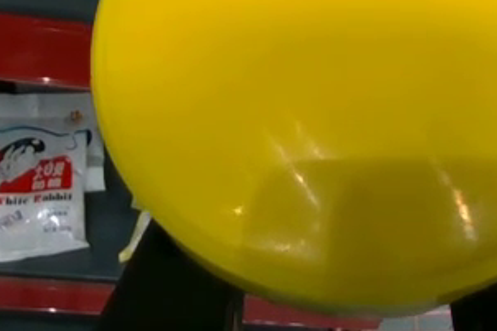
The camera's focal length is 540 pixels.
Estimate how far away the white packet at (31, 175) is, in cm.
68.0
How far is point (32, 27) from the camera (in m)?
0.32
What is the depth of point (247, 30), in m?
0.08
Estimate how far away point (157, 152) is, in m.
0.07
